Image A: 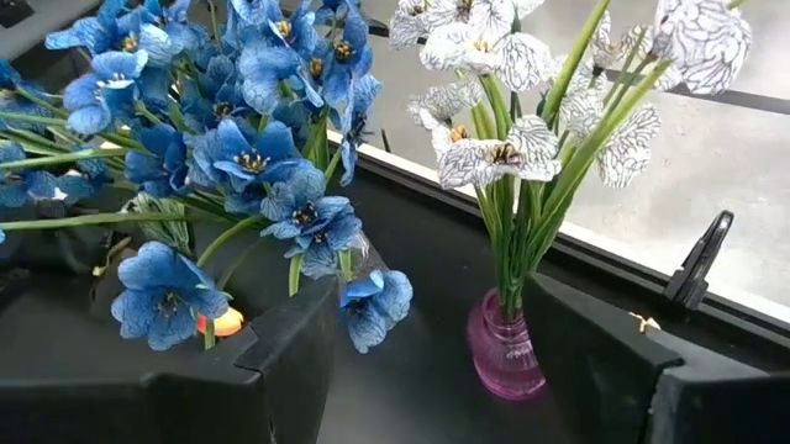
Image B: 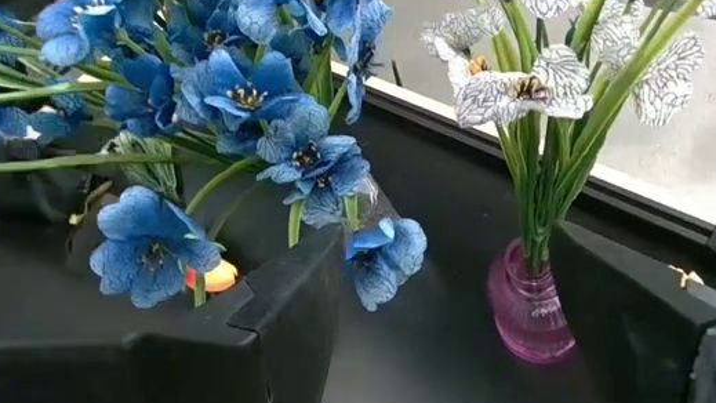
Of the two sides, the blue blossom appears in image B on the left.
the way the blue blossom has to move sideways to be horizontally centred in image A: right.
